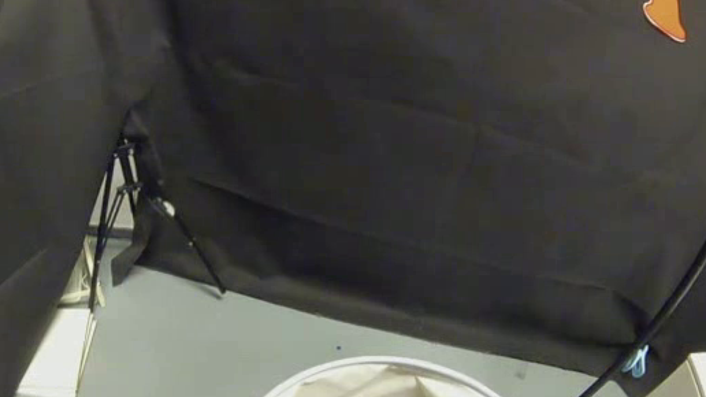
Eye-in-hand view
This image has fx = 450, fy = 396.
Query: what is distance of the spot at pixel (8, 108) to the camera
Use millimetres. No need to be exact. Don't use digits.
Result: five hundred sixty-seven millimetres
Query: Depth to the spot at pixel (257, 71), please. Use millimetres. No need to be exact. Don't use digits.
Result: seven hundred sixty-nine millimetres
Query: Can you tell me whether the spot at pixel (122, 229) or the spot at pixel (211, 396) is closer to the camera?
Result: the spot at pixel (211, 396)
